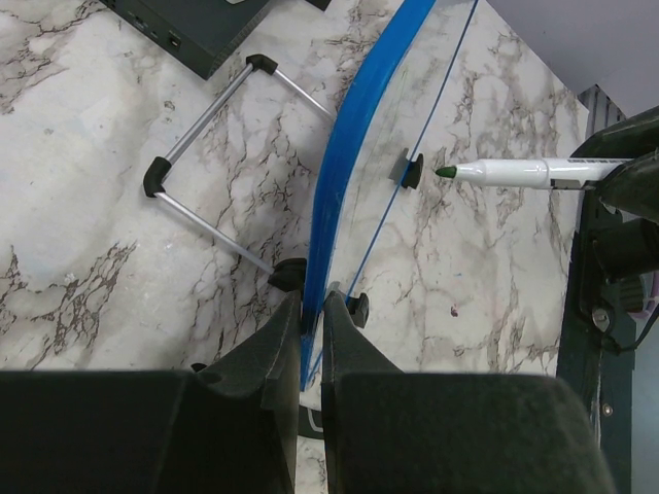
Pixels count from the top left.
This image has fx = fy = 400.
**Question:** How far forward, along the gripper's axis, is the marker located at (575, 174) from the tips of the jaws (millimetres)?
**Answer:** Moving straight along its axis, the tool tip reaches the level of the marker located at (575, 174) after 15 mm.

**Question:** Give the horizontal offset in the image from the fingertips to the marker located at (575, 174). Answer in millimetres.
**Answer:** Seen from the wrist camera, the marker located at (575, 174) is offset from the fingertips by 81 mm to the right.

